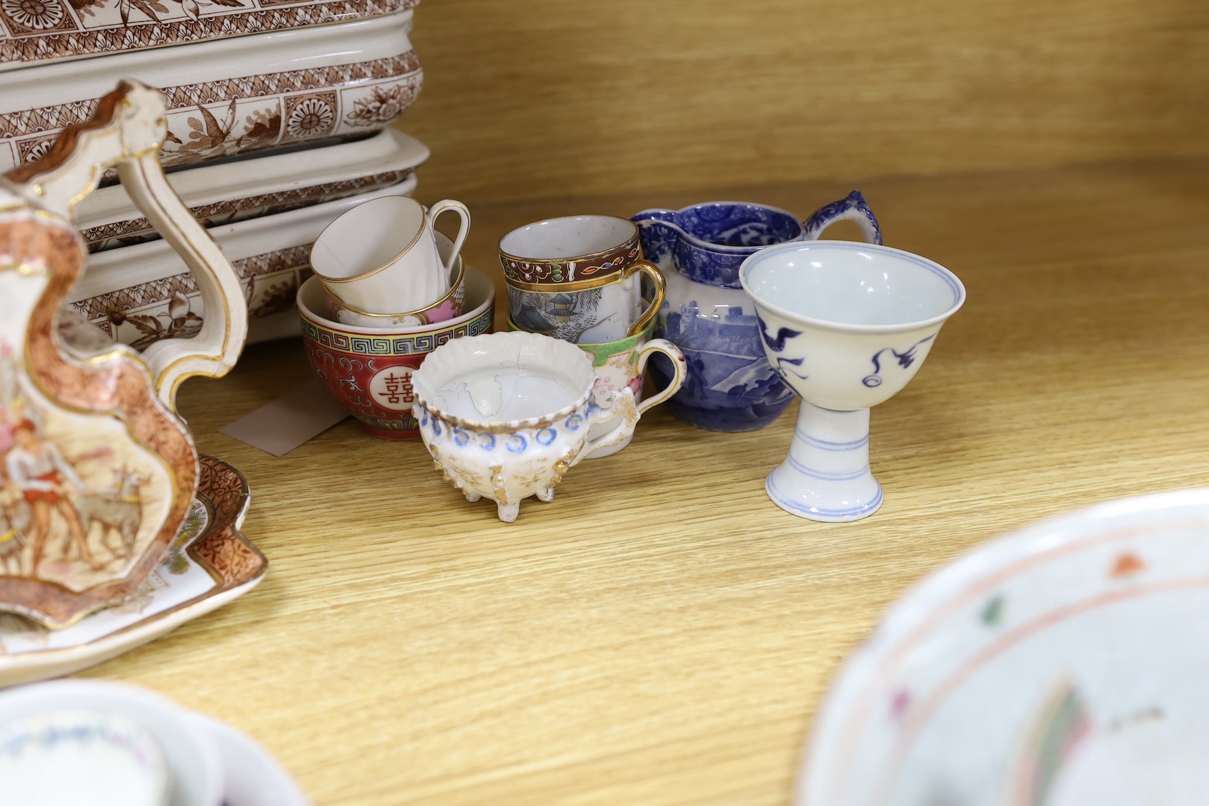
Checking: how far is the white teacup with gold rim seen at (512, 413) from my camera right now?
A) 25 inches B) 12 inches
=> A
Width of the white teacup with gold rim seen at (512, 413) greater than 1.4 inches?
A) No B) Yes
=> B
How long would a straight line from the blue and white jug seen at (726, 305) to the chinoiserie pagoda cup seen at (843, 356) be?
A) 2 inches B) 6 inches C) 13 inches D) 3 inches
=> D
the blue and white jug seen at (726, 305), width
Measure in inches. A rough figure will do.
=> 4 inches
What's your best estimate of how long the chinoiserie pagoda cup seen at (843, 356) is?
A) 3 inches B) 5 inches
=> B
